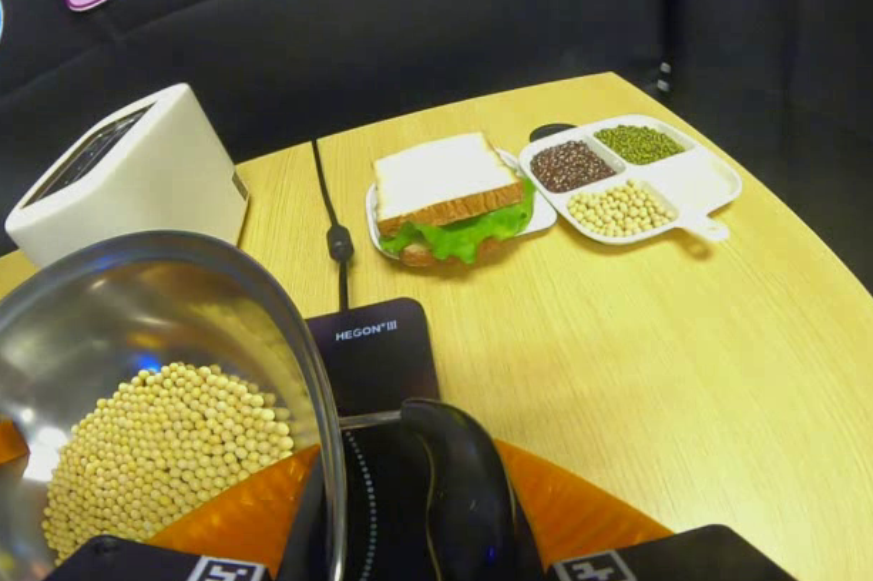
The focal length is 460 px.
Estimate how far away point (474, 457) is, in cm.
10.7
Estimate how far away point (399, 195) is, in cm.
31.7
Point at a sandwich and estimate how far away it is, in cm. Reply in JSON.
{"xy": [453, 200], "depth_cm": 29.0}
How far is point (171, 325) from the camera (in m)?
0.208
